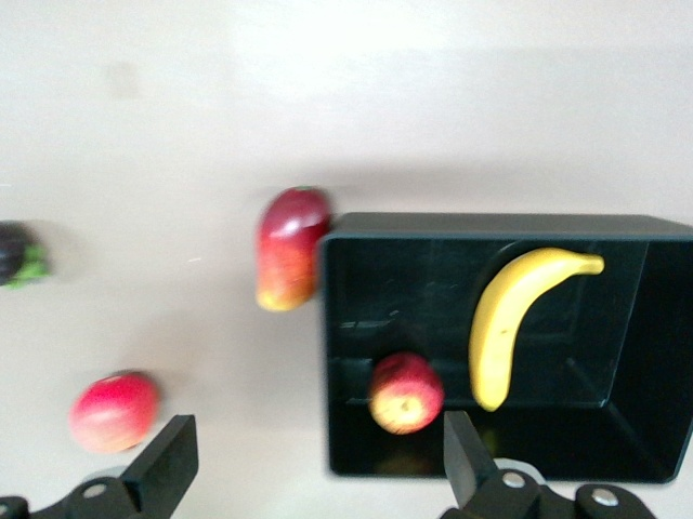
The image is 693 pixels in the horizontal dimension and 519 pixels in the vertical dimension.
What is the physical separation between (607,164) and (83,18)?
0.473 metres

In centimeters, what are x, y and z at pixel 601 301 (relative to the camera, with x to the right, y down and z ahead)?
(25.7, 3.8, 42.6)

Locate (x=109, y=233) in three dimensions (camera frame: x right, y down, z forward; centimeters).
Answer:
(-24.0, -3.1, 41.6)

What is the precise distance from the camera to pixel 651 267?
0.404 m

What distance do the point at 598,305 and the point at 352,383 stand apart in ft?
0.891

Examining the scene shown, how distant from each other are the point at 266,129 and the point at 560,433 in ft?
1.386

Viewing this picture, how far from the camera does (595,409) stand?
463 mm

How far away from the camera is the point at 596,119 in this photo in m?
0.365

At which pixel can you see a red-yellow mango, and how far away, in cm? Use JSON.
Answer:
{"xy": [289, 247], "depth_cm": 35.8}

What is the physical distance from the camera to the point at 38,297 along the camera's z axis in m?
0.446

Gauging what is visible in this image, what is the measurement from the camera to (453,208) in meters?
0.399

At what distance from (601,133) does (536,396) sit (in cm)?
28.3

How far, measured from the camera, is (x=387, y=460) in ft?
1.328

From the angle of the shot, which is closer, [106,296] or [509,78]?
[509,78]

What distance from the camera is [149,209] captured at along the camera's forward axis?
0.406 m

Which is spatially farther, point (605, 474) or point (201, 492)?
point (201, 492)

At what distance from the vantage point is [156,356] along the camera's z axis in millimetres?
467

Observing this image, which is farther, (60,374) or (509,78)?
(60,374)

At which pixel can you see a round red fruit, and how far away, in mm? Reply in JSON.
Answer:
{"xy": [114, 411], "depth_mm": 424}
